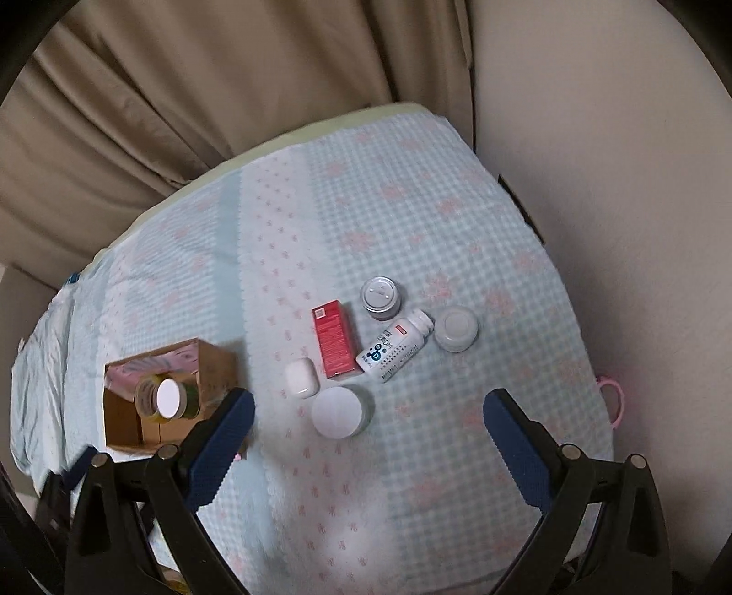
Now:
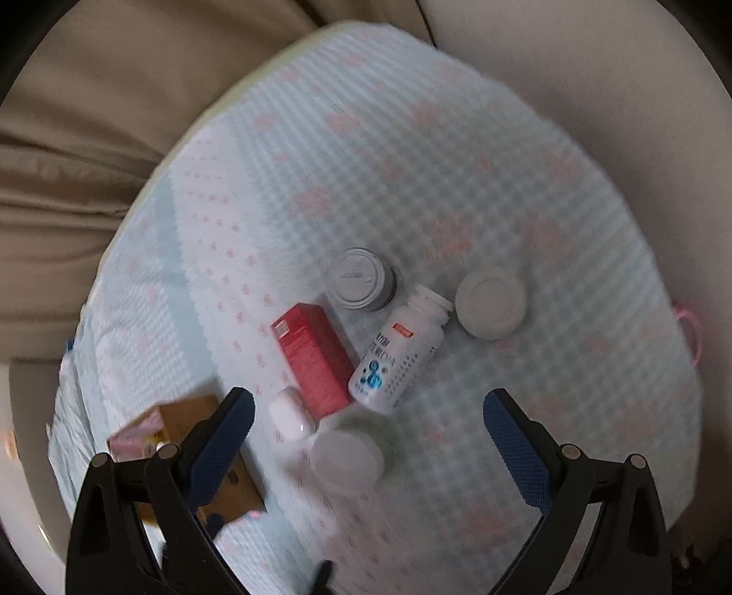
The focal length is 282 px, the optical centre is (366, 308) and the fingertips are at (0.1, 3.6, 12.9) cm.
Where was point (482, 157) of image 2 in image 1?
[475, 243]
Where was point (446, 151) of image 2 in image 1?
[454, 234]
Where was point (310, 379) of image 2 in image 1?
[330, 349]
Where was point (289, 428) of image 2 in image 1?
[295, 387]
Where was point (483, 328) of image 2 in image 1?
[448, 342]
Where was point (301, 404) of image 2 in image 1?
[311, 371]
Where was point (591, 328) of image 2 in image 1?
[519, 360]
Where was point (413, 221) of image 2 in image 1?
[421, 273]
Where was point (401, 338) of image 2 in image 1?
[399, 334]
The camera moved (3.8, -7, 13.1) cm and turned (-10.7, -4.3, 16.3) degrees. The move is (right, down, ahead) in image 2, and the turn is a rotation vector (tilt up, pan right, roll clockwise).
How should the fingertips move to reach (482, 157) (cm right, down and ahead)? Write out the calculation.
Same point in image 1: (475, 243)
Lens distortion: too large to triangulate
Depth ≈ 23.1 cm
Right of the camera ≈ 11.4 cm
Down from the camera ≈ -14.8 cm
Offset = (right, down, depth) − fingertips = (11.4, -14.8, 23.1) − (0.1, 3.6, 12.9) = (11.3, -18.4, 10.2) cm
Is that point where the fingertips would close? no
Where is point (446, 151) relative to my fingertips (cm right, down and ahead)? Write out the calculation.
Same point in image 1: (454, 234)
Lens distortion: too large to triangulate
Depth ≈ 24.4 cm
Right of the camera ≈ 8.1 cm
Down from the camera ≈ -15.8 cm
Offset = (right, down, depth) − fingertips = (8.1, -15.8, 24.4) − (0.1, 3.6, 12.9) = (8.0, -19.4, 11.5) cm
Is that point where the fingertips would close? no
